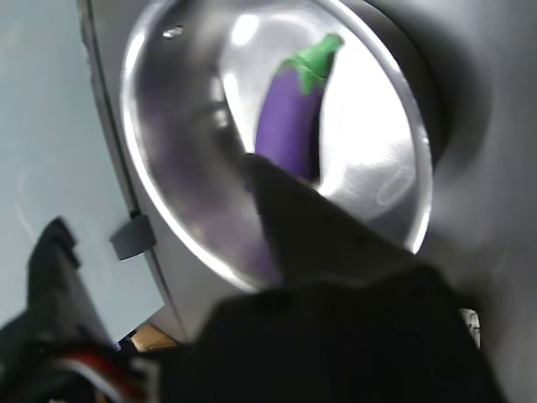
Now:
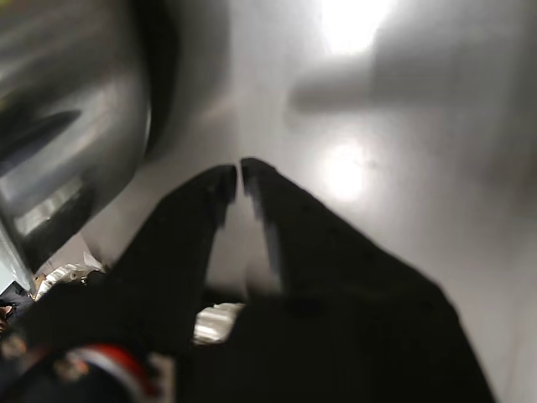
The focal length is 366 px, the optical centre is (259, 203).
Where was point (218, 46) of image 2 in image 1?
[481, 129]
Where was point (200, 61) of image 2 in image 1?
[466, 137]
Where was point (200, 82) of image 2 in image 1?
[463, 151]
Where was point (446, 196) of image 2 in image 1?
out of view
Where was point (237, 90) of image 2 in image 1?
[488, 158]
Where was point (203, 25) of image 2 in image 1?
[474, 115]
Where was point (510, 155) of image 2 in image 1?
out of view
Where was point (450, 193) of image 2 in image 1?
out of view
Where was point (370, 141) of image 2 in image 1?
out of view
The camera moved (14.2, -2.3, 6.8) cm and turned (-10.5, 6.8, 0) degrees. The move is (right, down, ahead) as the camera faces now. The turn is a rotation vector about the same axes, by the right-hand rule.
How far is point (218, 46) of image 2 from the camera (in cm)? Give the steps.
Match in image 1: (481, 129)
Lens distortion: too large to triangulate
Estimated depth ≈ 13.5 cm
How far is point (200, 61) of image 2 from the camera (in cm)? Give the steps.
Match in image 1: (466, 137)
Lens distortion: too large to triangulate
Estimated depth ≈ 14.5 cm
